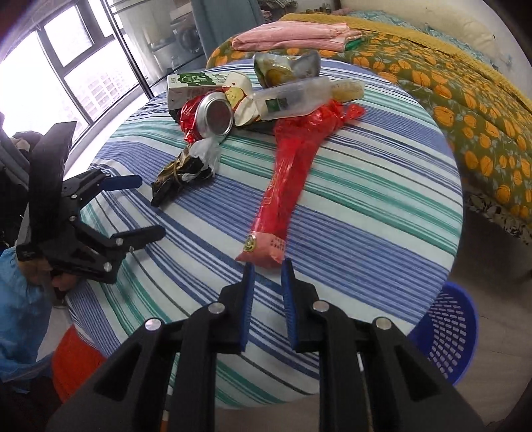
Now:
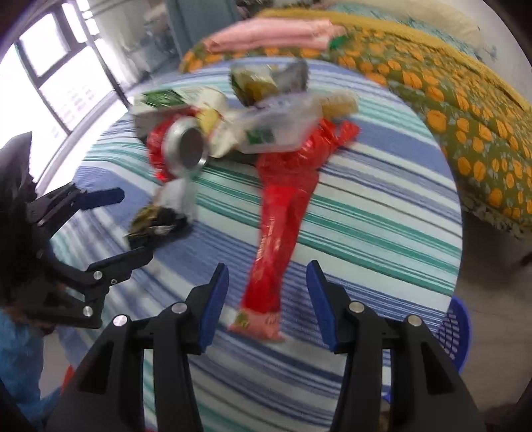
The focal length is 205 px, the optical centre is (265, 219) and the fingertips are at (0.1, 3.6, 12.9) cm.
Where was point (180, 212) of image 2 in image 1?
[204, 163]
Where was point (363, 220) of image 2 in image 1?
[366, 179]
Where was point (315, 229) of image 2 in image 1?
[321, 182]
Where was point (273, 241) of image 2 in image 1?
[282, 176]
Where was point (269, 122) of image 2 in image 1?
[285, 93]
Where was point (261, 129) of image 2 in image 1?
[278, 98]
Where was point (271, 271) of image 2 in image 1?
[279, 200]
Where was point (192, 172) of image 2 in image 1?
[217, 138]
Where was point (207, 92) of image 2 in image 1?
[235, 76]
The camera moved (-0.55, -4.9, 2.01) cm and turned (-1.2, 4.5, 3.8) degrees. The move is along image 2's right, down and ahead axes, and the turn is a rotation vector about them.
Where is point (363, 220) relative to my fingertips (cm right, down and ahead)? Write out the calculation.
Match in image 1: (366, 179)
Lens distortion: too large to triangulate
Depth by eye ≈ 16.0 cm
Right of the camera ≈ 8.3 cm
Down from the camera ≈ 0.1 cm
Offset = (right, down, depth) - fingertips = (8.3, 0.1, 16.0) - (0.1, 3.6, 12.9) = (8.2, -3.5, 3.1) cm
Would the fingertips close on that exact spot? no
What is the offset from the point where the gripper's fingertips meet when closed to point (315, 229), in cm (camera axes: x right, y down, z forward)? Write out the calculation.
Match in image 1: (321, 182)
Lens distortion: small
With the camera's turn undone = (321, 182) rotated by (1.2, -4.5, -3.8) degrees = (302, 175)
Shift in y = 175 - 229 = -54 px
Pixels from centre = 175 - 219 = -44 px
Depth = (focal length · move down - pixels from centre · move ahead) / shift = (205 · (-4.9) - (-44) · 2.01) / (-54) = (-1004.5 - (-88.44)) / (-54) = -916.06 / (-54) = 17.0 cm
Right of the camera = (x - centre x) · depth / focal length = (315 - 265) · 17.0 / 205 = 4.1 cm
Down from the camera = (y - centre y) · depth / focal length = (229 - 219) · 17.0 / 205 = 0.8 cm
Offset = (right, down, depth) - fingertips = (4.1, 0.8, 17.0) - (0.1, 3.6, 12.9) = (4.0, -2.8, 4.1) cm
Would the fingertips close on that exact spot? no
